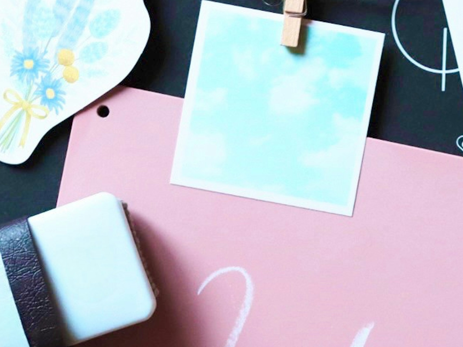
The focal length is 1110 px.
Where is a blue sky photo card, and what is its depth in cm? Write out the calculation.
Location: (276, 110)
Edges: (189, 76), (364, 143)
Span in pixels = sqrt((364 - 189)^2 + (143 - 76)^2) = 187 px
Physical span ≈ 6.9 cm
Distance from the camera = focal length * physical span / span in pixels = 1110 * 6.9 / 187 = 41.0 cm
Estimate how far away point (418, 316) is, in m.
0.409
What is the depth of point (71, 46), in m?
0.408
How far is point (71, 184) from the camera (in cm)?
40.9
